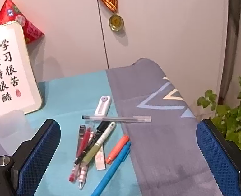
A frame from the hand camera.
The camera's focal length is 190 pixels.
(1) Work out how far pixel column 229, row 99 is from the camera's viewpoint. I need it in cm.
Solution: Around 94.0cm.
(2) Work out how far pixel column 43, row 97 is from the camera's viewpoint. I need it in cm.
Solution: Around 52.1cm.
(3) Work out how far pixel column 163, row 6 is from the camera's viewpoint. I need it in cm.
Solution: Around 64.7cm.
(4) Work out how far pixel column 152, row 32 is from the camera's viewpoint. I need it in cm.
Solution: Around 70.6cm.
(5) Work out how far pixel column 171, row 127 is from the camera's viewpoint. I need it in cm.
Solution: Around 37.8cm.
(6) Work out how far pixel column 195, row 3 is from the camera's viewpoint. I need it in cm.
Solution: Around 64.1cm.
